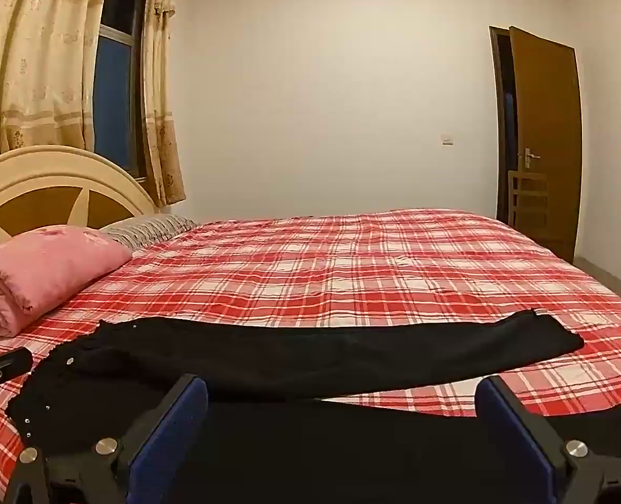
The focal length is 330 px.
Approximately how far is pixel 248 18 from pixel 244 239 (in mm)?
2083

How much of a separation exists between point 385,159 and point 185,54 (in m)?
1.902

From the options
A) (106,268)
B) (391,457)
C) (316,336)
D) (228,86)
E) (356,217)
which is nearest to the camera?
(391,457)

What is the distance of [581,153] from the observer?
1978 mm

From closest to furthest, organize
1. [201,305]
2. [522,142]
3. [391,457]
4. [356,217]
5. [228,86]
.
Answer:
[391,457] < [201,305] < [356,217] < [522,142] < [228,86]

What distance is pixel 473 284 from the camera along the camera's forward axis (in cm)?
65.7

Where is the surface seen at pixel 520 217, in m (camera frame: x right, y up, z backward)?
(1.545, 0.294, -2.043)

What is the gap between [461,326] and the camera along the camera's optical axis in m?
0.492

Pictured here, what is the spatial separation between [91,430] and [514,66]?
2852mm

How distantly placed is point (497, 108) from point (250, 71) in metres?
1.948

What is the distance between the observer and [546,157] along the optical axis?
195.7 cm

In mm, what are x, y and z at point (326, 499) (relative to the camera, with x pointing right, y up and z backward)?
(9, -216, -225)

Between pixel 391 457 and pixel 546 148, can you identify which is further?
pixel 546 148

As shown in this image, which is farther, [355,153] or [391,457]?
[355,153]

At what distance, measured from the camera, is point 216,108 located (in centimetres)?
233.3

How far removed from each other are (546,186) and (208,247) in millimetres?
2327

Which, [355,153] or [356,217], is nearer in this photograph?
[356,217]

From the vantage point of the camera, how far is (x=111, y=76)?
1.491 meters

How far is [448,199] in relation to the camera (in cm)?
234.8

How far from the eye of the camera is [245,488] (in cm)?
24.0

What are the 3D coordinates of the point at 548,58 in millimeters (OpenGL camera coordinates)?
(1852, 1660, -1742)

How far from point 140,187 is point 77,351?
1538 millimetres

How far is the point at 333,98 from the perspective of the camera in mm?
2243
